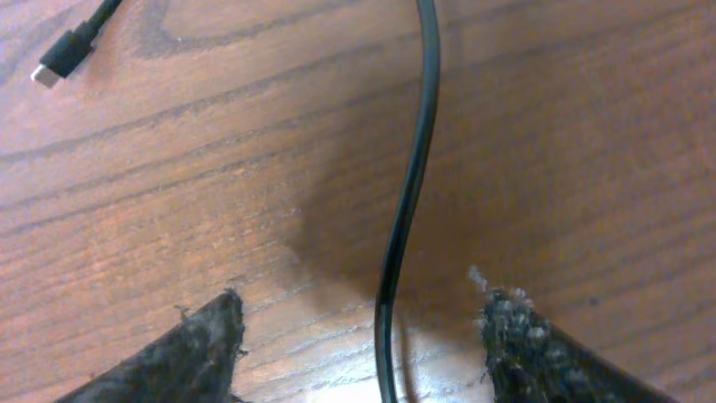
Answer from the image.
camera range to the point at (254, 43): 140 millimeters
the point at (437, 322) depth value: 118 millimeters
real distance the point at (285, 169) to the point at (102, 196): 85 millimeters
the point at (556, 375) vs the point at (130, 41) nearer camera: The point at (556, 375)
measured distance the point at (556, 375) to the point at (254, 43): 141 millimeters
